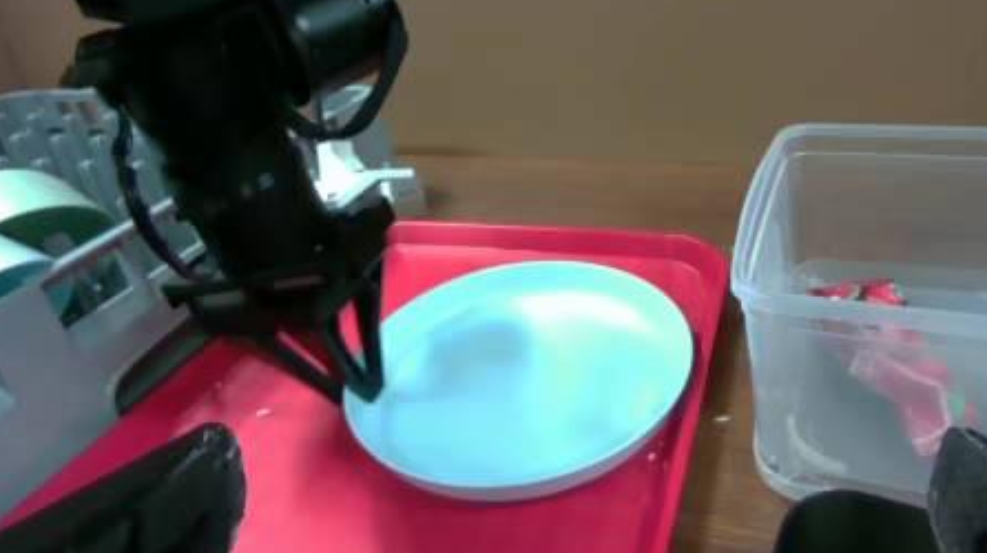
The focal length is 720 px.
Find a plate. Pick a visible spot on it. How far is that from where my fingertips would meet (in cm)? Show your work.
Where the fingertips would meet: at (584, 460), depth ≈ 9.5 cm
Plate: at (536, 355), depth ≈ 41.1 cm
Ahead = object depth - fingertip depth = 41.1 - 9.5 = 31.6 cm
Right of the fingertips ≈ -2.8 cm
Down from the fingertips ≈ 5.6 cm
Total distance = √(ahead² + right² + down²) = √(31.6² + (-2.8)² + 5.6²) = 32.2 cm
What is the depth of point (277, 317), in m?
0.32
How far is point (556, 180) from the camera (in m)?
0.64
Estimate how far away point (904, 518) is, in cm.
24.7
